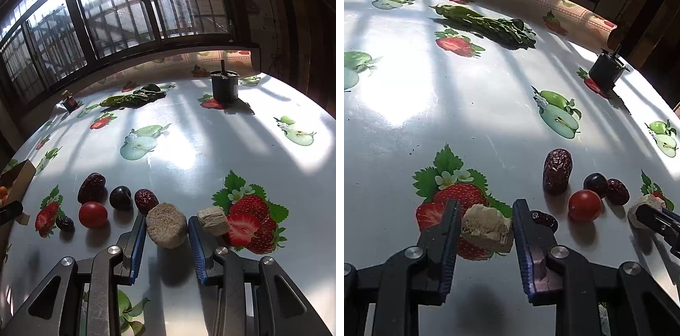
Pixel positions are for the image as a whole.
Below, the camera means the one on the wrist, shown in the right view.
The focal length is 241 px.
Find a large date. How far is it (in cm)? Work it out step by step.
Location: (557, 165)
Edges: (543, 170), (571, 173)
Span in the image = sqrt((571 - 543)^2 + (173 - 170)^2) = 28 px
Real span: about 2.4 cm
Depth = focal length * real span / span in the image = 241 * 2.4 / 28 = 20.7 cm
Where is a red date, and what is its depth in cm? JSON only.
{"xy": [617, 191], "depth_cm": 21.5}
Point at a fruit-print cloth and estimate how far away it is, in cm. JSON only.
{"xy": [417, 98], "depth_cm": 22.6}
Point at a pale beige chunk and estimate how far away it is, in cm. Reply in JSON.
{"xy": [485, 227], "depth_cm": 10.8}
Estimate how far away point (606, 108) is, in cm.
36.4
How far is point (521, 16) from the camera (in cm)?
53.6
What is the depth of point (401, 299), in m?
0.054
